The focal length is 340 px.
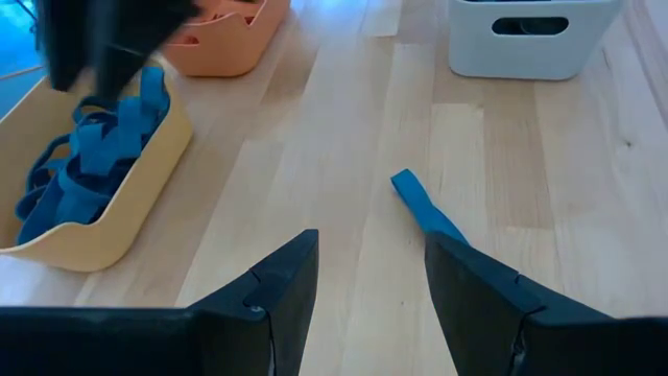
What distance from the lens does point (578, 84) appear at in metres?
0.318

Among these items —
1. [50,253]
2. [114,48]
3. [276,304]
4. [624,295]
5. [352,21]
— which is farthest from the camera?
[352,21]

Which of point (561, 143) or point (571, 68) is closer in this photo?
point (561, 143)

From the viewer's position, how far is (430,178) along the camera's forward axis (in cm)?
28.9

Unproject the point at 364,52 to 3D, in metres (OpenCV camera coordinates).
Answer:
(0.033, -0.163, 0.398)

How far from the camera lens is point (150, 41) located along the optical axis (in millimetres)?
191

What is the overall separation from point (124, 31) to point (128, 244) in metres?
0.190

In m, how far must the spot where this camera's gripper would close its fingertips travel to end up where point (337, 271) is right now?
0.155

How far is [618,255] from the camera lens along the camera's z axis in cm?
23.1

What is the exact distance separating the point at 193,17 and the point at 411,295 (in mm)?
228

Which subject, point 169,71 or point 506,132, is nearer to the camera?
point 506,132

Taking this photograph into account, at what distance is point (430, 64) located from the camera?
1.208 feet

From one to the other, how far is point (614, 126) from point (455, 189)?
5.88 inches

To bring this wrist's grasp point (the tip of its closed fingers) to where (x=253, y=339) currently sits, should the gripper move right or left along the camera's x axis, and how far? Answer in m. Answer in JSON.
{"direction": "left", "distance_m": 0.024}

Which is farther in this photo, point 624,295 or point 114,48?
point 624,295

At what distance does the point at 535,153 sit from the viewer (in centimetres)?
28.5

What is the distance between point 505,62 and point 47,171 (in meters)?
0.446

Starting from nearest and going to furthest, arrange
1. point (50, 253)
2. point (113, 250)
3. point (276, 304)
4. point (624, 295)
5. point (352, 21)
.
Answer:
point (276, 304) → point (624, 295) → point (50, 253) → point (113, 250) → point (352, 21)

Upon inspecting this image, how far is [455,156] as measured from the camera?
29.8cm

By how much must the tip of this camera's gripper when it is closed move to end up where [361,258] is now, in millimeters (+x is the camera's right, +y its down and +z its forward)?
(9, 33, 151)

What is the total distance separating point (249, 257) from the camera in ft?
0.911

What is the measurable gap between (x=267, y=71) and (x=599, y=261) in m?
0.374

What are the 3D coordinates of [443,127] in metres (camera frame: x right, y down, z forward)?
(0.100, -0.060, 0.317)

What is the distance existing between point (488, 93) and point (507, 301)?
0.315 m

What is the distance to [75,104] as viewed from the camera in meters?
0.361

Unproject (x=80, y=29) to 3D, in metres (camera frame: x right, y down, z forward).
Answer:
(-0.155, -0.098, 0.202)

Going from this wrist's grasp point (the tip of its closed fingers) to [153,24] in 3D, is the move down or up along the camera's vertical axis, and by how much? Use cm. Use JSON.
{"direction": "up", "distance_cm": 11.2}
